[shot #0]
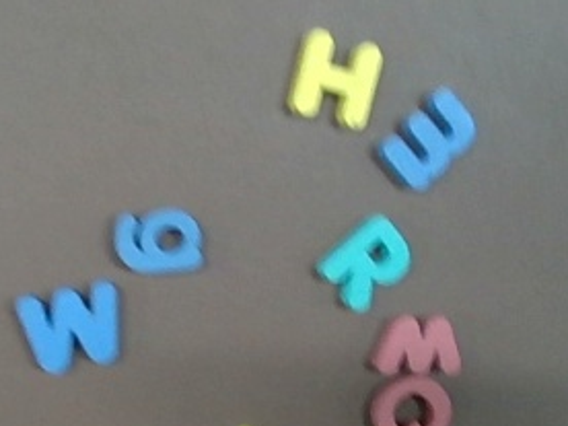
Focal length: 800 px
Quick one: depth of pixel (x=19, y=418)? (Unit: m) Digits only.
0.302
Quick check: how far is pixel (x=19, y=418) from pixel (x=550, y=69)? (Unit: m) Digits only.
0.261
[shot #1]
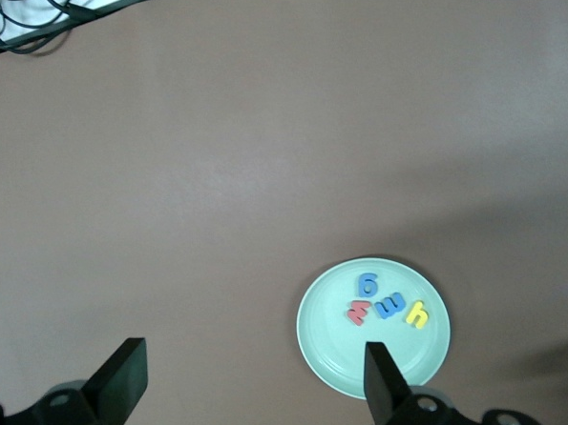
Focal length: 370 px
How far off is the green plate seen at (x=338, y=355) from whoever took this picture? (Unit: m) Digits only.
0.523
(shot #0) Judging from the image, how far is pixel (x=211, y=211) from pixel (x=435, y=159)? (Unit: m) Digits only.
0.092
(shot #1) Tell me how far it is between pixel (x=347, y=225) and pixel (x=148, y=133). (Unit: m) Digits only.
0.315
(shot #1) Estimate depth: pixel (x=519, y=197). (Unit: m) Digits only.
0.471
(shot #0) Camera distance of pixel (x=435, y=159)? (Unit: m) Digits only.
0.337
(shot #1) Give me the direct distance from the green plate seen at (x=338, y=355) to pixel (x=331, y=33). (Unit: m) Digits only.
0.443
